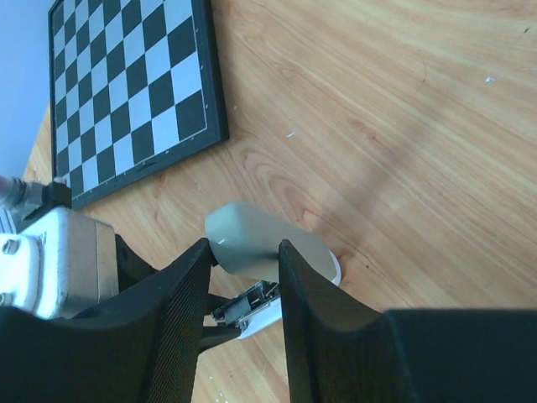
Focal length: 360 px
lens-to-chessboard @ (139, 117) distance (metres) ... 0.357
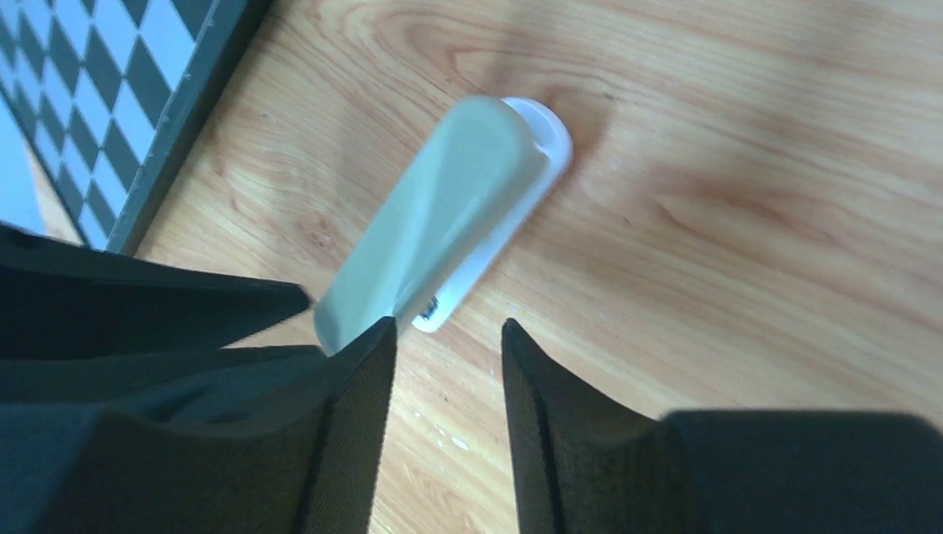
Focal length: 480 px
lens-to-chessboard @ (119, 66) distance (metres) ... 0.261
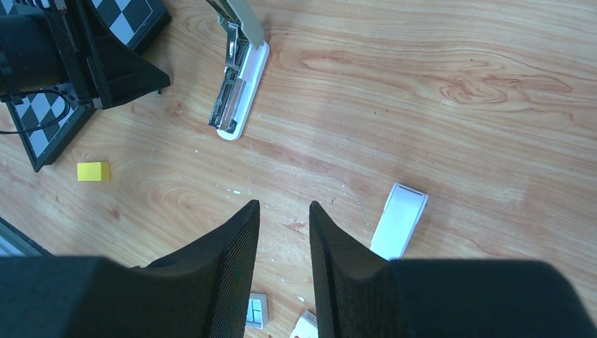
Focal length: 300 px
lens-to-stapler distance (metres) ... 0.279
